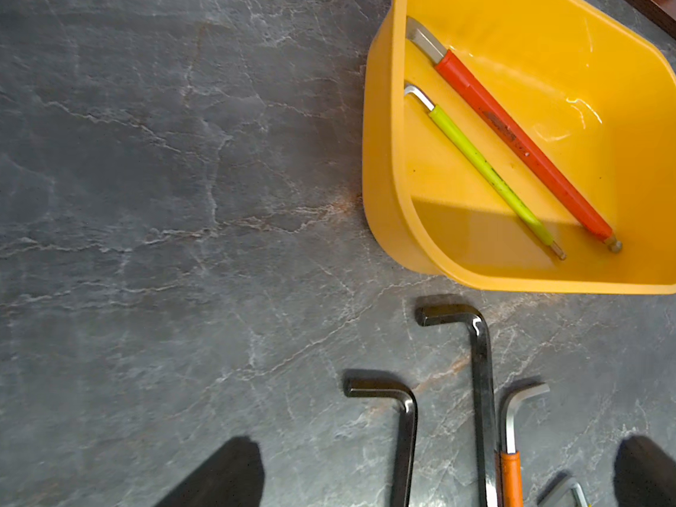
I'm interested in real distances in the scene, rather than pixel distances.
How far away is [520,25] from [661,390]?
0.305m

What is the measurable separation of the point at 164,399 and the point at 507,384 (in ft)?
0.610

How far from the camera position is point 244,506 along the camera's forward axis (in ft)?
0.353

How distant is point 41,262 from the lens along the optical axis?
0.582ft

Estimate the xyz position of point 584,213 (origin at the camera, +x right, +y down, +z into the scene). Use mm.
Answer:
(180, -27, 260)

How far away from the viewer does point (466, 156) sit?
0.782 ft

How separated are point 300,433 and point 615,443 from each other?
24.4cm

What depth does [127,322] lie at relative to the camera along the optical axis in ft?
0.603

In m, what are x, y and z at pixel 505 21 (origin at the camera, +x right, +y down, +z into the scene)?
(0.102, -0.134, 0.222)

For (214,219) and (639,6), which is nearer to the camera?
(214,219)

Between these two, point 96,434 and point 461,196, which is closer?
point 96,434

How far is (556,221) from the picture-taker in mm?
264

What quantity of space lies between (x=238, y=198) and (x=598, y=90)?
27.0 centimetres

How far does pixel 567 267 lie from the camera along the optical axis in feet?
0.845

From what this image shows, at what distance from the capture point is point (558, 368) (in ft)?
0.845

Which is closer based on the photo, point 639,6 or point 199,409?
point 199,409

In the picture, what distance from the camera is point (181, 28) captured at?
0.650 feet

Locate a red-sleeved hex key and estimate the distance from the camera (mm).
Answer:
(523,146), 246 mm
